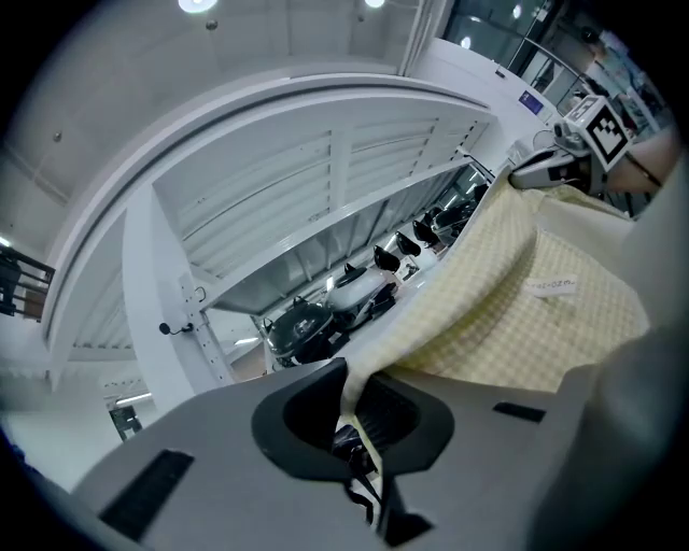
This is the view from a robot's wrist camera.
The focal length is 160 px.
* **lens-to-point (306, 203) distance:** 6 ft
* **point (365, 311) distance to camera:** 2 ft
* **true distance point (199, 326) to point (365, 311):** 2 ft
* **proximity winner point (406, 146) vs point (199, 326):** point (199, 326)
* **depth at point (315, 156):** 5 ft
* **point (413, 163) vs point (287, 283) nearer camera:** point (287, 283)
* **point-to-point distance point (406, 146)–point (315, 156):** 5 ft
